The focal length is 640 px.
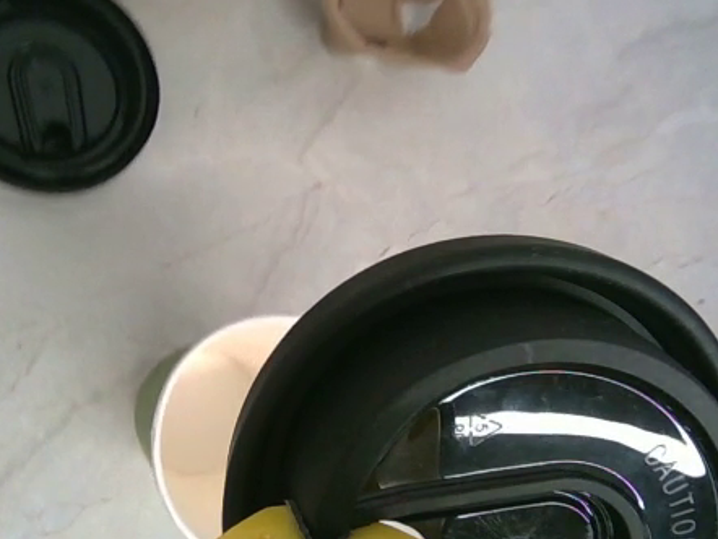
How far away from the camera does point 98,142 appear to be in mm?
280

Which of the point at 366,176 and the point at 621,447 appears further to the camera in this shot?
the point at 366,176

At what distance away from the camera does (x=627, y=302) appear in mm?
101

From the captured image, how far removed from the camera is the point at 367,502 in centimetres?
8.3

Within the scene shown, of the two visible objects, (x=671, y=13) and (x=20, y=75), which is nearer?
(x=20, y=75)

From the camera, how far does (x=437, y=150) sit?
40.1 cm

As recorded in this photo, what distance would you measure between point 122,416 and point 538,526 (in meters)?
0.24

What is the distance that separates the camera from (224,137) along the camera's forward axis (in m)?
0.33

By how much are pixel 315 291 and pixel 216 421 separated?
0.09 m

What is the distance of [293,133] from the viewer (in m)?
0.35

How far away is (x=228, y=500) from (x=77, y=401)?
21.7 cm

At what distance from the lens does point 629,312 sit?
10.2cm

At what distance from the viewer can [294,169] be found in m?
0.35

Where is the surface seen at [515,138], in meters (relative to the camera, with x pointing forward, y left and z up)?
(0.434, -0.103, 0.086)

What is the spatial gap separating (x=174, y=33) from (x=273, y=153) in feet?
0.25

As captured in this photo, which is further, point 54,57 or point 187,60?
point 187,60

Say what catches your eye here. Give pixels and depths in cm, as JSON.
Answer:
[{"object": "round black lid", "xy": [527, 460], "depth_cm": 9.0}]

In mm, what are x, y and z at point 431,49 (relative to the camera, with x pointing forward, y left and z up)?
(375, -41, 125)
